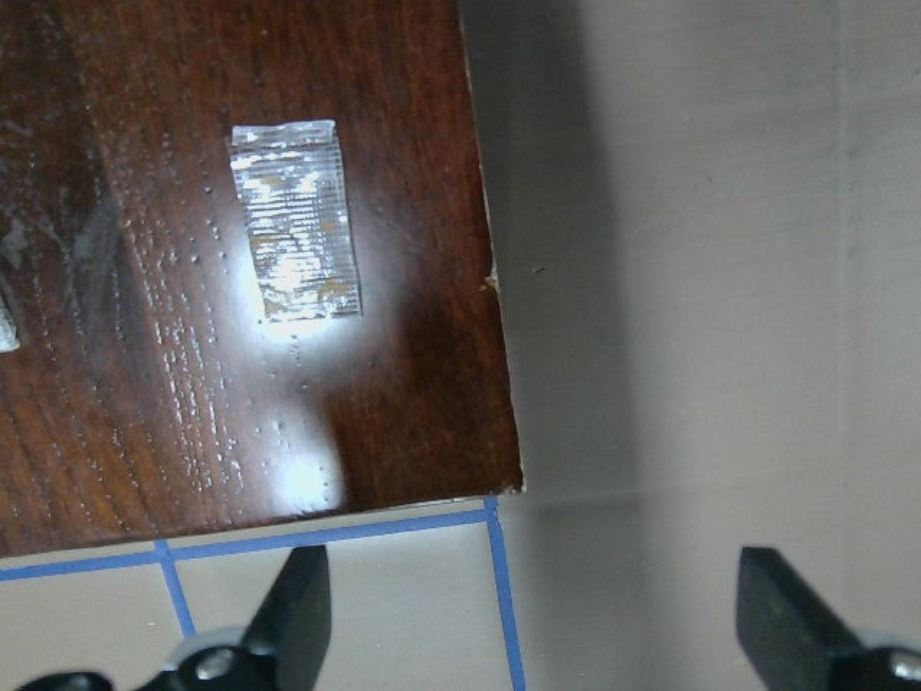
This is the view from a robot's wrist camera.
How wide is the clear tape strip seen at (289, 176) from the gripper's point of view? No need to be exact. approx. 0.03 m
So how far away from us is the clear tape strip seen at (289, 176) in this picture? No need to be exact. approx. 0.20 m
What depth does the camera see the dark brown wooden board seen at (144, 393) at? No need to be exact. approx. 0.22 m
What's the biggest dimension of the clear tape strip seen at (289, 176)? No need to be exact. approx. 0.06 m
